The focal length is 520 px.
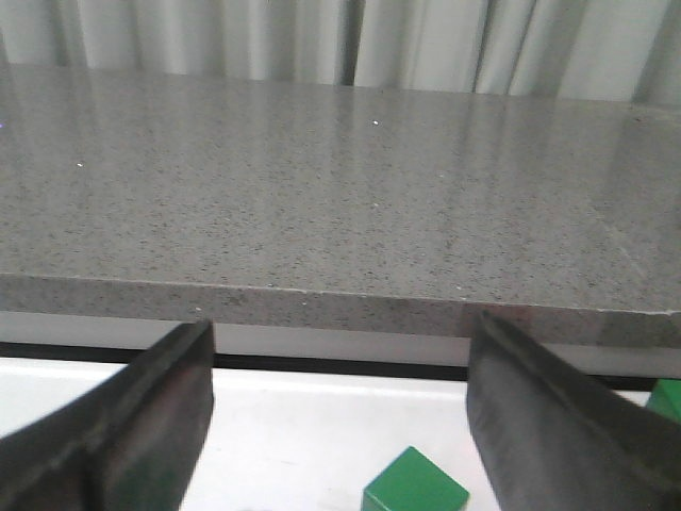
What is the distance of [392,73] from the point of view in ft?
3.241

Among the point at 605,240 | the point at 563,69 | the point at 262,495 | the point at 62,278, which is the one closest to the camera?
the point at 262,495

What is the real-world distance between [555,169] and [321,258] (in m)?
0.374

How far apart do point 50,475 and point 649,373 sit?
0.523 meters

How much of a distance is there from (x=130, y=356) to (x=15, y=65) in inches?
30.00

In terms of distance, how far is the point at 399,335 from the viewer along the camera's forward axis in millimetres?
457

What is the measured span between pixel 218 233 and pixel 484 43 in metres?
0.689

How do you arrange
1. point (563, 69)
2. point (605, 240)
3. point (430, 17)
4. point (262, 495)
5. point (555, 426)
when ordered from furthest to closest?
1. point (563, 69)
2. point (430, 17)
3. point (605, 240)
4. point (262, 495)
5. point (555, 426)

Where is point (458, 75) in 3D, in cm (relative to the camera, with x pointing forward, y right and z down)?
(96.4, 21.5, -28.8)

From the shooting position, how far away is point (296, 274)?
441 millimetres

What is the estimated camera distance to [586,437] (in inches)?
2.91

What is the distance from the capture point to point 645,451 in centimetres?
6.6

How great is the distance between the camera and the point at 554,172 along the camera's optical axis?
2.175 ft

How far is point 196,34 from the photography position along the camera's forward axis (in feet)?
3.142

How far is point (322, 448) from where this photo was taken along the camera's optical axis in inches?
16.18

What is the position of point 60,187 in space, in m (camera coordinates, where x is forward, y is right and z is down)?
(0.555, -0.297, -0.046)

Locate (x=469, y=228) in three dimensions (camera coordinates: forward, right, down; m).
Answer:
(0.525, 0.129, -0.004)

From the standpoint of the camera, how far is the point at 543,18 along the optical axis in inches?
35.94

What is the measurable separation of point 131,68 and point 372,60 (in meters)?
0.461

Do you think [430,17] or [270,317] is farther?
[430,17]

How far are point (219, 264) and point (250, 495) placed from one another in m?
0.180

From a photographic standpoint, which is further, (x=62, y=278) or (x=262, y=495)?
(x=62, y=278)
